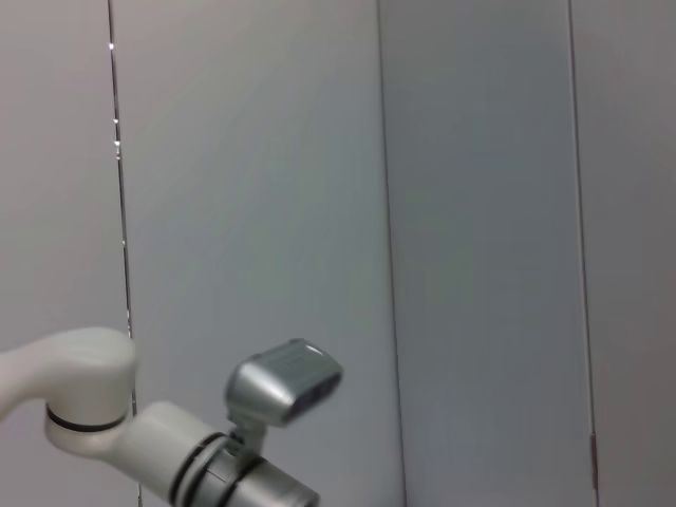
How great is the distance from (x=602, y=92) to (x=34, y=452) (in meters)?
0.709

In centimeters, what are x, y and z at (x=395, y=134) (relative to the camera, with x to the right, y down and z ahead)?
(6.9, -16.4, 87.2)

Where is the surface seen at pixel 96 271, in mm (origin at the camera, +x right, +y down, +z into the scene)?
(-298, 20, 772)

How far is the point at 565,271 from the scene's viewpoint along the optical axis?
569mm

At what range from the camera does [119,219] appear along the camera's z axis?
782mm

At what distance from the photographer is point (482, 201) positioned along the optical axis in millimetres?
684

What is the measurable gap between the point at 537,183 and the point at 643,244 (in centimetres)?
13.5

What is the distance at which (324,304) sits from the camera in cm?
88.2

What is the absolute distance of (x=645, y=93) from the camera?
474 millimetres

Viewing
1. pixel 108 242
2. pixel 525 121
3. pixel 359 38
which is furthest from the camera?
pixel 359 38

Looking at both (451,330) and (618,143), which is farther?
(451,330)

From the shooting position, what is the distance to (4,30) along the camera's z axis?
73.3 cm

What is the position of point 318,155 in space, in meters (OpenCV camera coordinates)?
(-0.037, -0.137, 0.879)

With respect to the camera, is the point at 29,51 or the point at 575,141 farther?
the point at 29,51

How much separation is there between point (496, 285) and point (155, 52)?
0.501 m

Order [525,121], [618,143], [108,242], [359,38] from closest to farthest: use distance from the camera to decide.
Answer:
[618,143] < [525,121] < [108,242] < [359,38]

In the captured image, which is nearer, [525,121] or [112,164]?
[525,121]

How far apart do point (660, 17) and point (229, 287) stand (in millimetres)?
571

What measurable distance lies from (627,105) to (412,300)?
422 millimetres

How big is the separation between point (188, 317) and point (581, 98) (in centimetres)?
52.6

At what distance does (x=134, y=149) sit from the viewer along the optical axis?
789 mm

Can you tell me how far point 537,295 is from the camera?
0.608 meters

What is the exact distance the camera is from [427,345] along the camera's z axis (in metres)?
0.823
